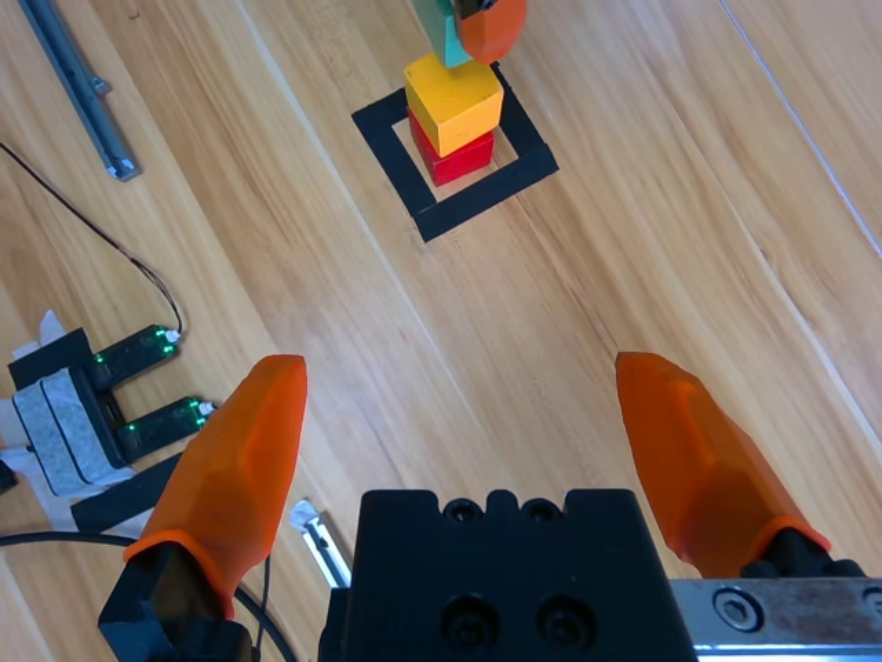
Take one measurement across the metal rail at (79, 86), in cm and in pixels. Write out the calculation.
Real size ~ 2.2 cm
Edge pixels: (67, 93), (98, 77)
Size in pixels = sqrt((98 - 67)**2 + (93 - 77)**2) = 35 px
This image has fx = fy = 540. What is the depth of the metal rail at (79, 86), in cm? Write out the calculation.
Distance = focal length * real size / size in pixels = 540 * 2.2 / 35 = 33.9 cm
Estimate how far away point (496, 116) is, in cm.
30.4
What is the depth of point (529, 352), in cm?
35.3
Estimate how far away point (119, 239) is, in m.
0.361
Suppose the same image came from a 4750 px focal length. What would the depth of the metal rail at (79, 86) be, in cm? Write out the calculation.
Distance = focal length * real size / size in pixels = 4750 * 2.2 / 35 = 298.6 cm
